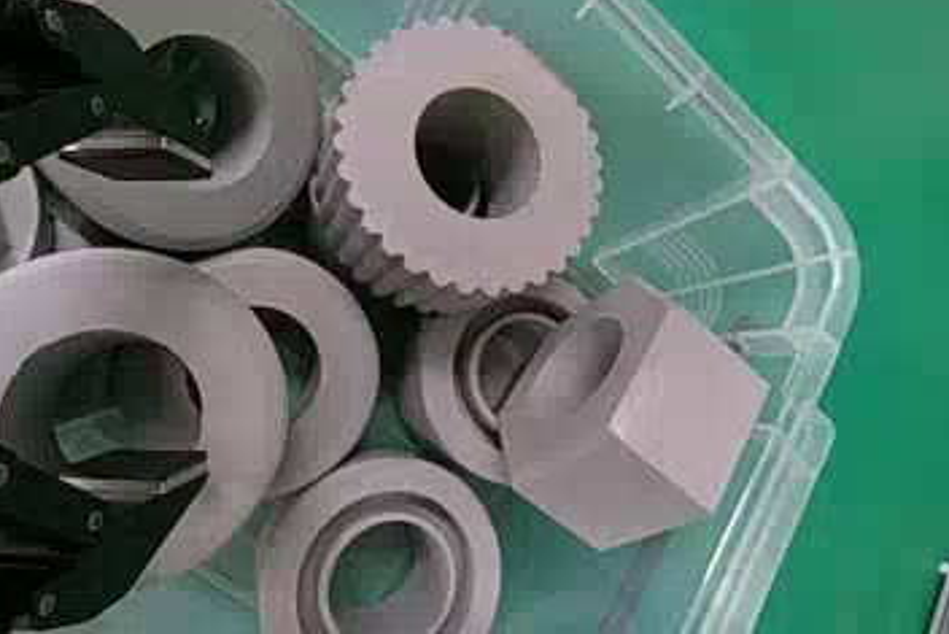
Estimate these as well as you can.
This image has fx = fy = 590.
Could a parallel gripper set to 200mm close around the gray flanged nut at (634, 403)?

Yep

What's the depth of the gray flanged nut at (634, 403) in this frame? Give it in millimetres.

181

